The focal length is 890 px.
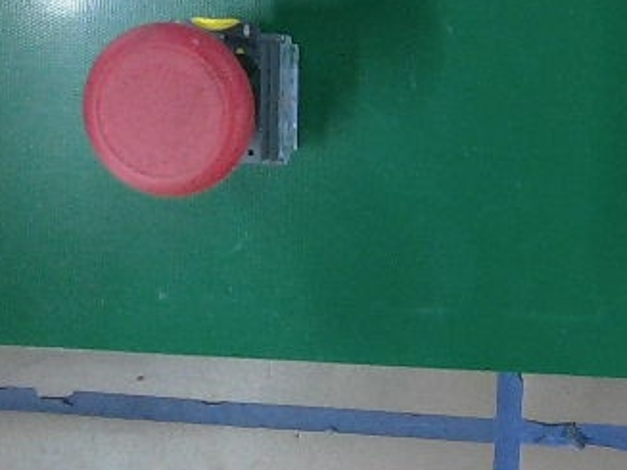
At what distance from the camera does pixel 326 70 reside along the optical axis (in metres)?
0.264

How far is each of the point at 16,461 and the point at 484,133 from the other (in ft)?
0.812

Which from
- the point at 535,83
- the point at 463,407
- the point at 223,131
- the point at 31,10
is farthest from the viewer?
the point at 463,407

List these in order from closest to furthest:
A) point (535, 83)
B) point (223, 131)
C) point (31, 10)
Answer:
point (223, 131) → point (535, 83) → point (31, 10)

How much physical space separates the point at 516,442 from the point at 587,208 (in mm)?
127

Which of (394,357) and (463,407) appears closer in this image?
(394,357)

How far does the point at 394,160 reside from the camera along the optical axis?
265mm

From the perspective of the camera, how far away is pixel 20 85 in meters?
0.283

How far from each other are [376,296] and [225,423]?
0.124 meters

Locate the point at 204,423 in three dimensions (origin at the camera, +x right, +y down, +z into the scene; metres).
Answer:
(-0.043, 0.075, 0.370)

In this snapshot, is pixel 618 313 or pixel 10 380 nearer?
pixel 618 313

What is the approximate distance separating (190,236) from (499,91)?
0.340ft

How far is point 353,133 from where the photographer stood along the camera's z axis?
266mm

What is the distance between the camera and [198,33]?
8.25 inches

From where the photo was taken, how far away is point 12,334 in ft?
0.966

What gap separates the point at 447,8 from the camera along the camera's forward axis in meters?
0.254

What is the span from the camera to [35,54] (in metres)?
0.280

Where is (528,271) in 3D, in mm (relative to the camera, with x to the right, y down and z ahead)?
(64, 11, 262)

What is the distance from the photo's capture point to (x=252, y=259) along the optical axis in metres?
0.277

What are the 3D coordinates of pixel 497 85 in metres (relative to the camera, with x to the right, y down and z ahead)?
(0.054, -0.044, 0.255)

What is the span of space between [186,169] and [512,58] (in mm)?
103

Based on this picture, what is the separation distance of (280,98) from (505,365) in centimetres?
10.4

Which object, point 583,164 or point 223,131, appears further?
point 583,164
